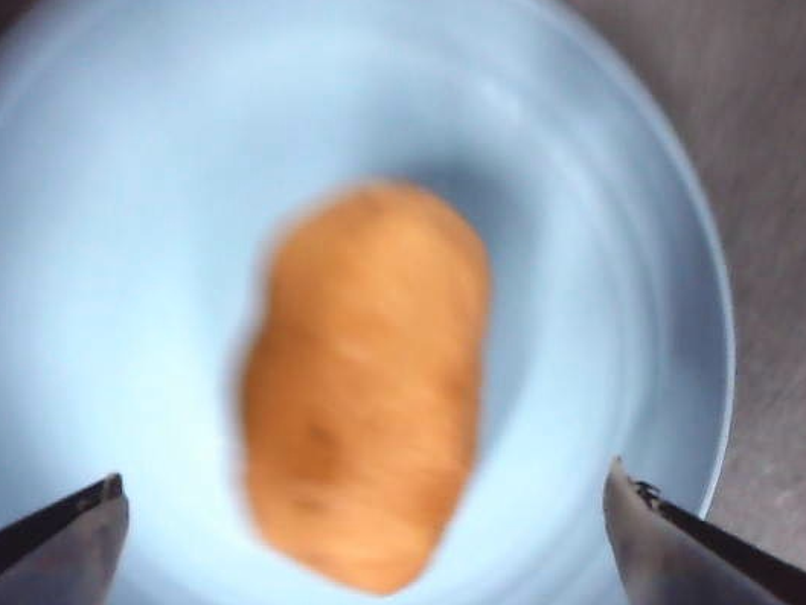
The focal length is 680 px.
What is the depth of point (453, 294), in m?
0.143
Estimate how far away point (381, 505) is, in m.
0.146
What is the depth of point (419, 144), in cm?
18.3
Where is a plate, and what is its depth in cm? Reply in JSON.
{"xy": [25, 302], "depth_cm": 18.8}
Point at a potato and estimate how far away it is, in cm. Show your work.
Pixel: (364, 384)
Endpoints: (341, 584), (378, 183)
Span in the image = √((378 − 341)² + (584 − 183)²) = 403 px
Physical span ≈ 9.3 cm
Distance from the camera = focal length × physical span ÷ span in the image = 680 × 9.3 ÷ 403 = 15.7 cm
